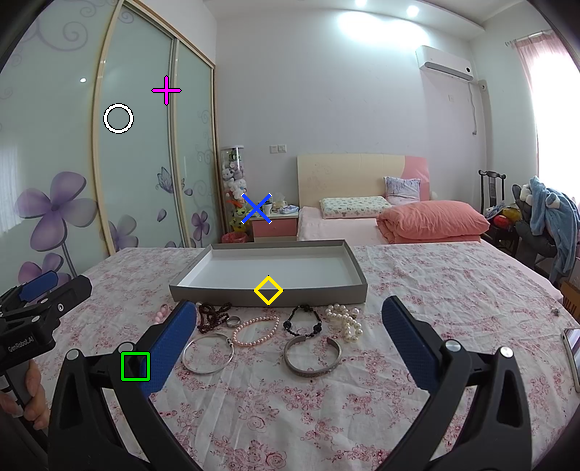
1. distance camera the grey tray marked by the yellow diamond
32.4 centimetres
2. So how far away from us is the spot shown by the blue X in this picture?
239.4 centimetres
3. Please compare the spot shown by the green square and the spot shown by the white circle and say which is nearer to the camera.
The spot shown by the green square
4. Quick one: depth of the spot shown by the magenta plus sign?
127.8 centimetres
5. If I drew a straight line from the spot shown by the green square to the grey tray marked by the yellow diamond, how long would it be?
27.3 centimetres
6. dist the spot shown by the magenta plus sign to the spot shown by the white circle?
61.4 centimetres
